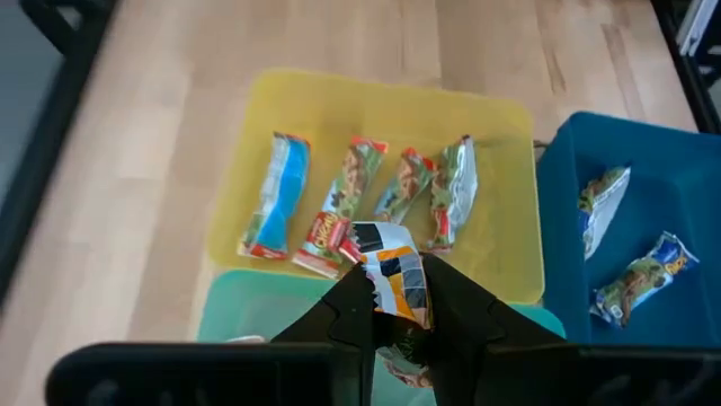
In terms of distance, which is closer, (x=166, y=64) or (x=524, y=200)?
(x=524, y=200)

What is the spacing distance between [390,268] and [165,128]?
1.168 feet

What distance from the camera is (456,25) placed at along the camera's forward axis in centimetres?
46.8

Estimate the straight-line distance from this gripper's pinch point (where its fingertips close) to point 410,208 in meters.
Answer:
0.247

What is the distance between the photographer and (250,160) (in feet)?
1.043

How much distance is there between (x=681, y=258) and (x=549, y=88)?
0.233m

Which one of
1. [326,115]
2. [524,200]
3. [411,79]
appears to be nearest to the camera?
[524,200]

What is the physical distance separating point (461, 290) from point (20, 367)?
1.178ft

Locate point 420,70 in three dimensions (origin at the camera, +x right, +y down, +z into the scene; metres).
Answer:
(0.068, -0.162, 0.432)

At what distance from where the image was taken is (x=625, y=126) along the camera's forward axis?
1.139 feet

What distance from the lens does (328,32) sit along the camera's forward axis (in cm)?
43.8

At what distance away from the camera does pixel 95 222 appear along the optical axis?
1.058 ft

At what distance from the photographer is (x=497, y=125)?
1.158 ft

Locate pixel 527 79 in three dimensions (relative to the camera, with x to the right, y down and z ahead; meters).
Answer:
(0.203, -0.157, 0.448)

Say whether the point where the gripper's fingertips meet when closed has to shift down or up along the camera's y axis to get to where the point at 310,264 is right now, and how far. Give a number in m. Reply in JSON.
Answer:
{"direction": "down", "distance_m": 0.031}

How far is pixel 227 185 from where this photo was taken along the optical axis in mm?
280

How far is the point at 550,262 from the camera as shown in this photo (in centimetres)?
33.4

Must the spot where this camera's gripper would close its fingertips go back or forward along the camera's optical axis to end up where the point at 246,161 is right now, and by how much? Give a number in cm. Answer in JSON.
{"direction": "forward", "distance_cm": 20.1}

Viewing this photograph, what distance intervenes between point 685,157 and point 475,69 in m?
0.238

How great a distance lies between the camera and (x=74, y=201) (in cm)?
32.7

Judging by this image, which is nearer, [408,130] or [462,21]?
[408,130]

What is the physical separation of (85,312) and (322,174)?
0.232 m

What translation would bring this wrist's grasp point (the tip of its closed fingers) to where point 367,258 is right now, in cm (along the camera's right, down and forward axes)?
(-0.9, -0.6, -1.4)

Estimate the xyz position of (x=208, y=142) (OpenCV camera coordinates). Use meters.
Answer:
(-0.155, -0.064, 0.365)

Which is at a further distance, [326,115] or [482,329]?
[326,115]

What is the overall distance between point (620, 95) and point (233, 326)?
1.703 ft

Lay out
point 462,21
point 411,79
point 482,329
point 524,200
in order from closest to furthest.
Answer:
point 482,329, point 524,200, point 411,79, point 462,21
